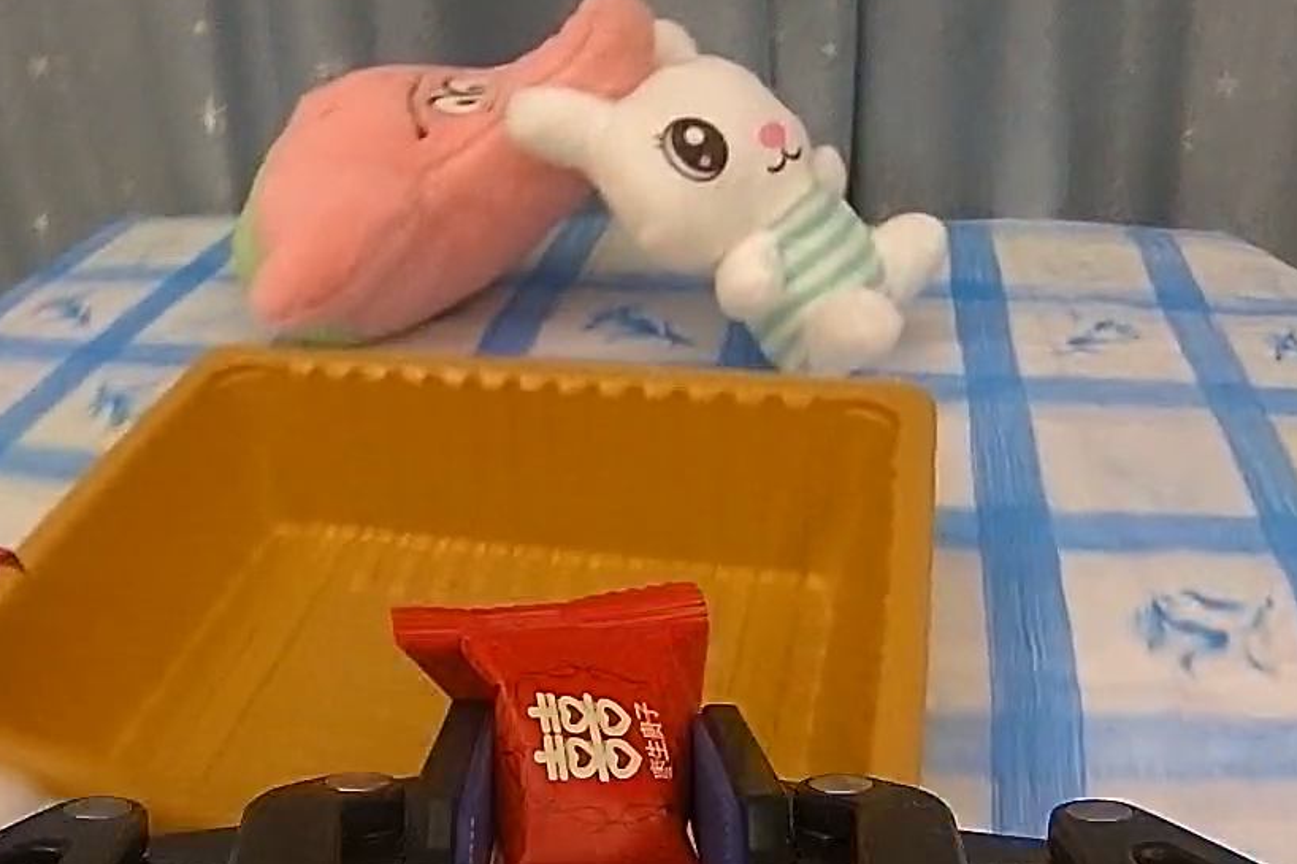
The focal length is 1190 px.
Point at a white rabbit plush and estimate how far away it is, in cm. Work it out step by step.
Location: (715, 178)
Endpoints: (613, 100), (901, 326)
Apparent span = √((901 - 613)² + (326 - 100)²) = 366 px
True span ≈ 15.3 cm
Distance from the camera = focal length · true span / apparent span = 1190 · 15.3 / 366 = 49.7 cm
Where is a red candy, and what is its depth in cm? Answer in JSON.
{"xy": [592, 685], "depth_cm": 13.7}
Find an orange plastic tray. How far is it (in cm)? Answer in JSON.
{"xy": [186, 642], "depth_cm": 39.6}
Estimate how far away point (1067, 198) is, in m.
0.694
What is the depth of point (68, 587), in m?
0.350
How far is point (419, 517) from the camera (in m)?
0.437
